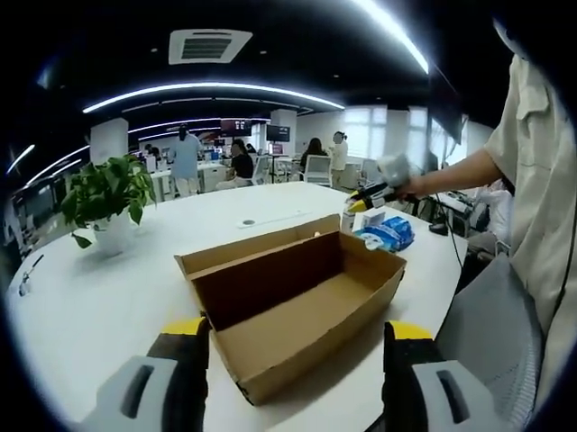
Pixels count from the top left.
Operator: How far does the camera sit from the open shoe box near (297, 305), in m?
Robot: 0.30 m.
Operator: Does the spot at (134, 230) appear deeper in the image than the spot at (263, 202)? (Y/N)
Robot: N.
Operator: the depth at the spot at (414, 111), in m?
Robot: 3.16 m.
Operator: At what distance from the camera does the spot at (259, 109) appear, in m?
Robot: 5.15 m.
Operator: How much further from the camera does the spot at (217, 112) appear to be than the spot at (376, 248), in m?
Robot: 4.48 m.
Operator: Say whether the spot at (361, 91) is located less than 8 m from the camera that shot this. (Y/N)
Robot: Y.
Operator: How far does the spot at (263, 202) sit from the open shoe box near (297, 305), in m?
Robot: 0.61 m.
